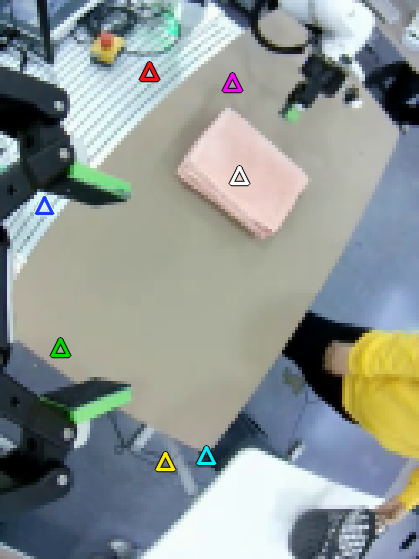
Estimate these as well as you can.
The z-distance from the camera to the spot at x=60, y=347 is 599 mm.
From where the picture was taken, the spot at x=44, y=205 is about 700 mm away.
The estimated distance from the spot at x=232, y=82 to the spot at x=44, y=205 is 561 mm.
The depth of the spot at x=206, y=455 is 1330 mm.
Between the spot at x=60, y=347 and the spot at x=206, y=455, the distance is 1047 mm.
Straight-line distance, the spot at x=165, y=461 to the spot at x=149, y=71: 1840 mm.
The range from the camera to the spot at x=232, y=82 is 683 mm.
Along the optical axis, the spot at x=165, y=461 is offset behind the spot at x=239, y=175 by 961 mm.
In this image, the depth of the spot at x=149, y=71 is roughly 755 mm.
